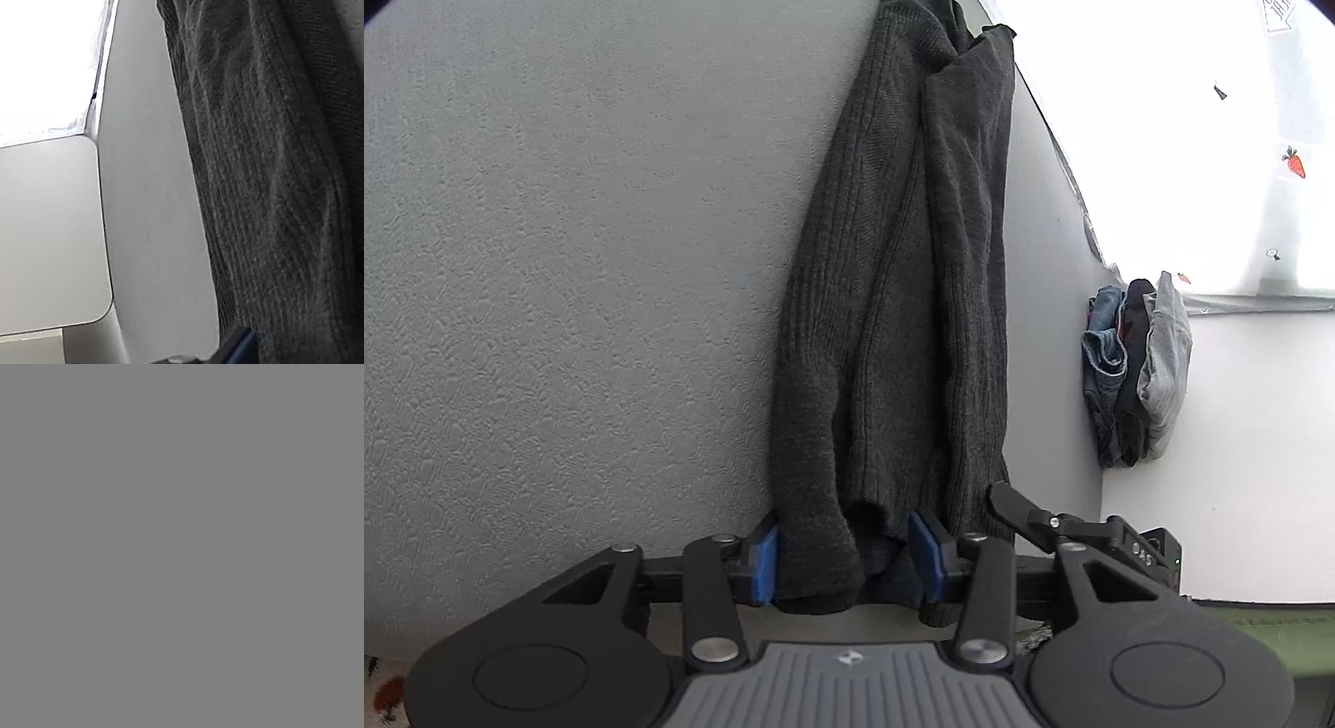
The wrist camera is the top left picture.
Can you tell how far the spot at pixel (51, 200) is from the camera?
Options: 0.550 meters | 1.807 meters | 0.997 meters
0.997 meters

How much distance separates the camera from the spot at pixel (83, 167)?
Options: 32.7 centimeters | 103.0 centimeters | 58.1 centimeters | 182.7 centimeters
103.0 centimeters

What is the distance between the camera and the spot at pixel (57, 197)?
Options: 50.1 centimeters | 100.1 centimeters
100.1 centimeters

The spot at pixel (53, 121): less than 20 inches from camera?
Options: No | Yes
No

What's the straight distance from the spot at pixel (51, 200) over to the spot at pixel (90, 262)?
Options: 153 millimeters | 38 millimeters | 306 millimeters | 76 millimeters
153 millimeters

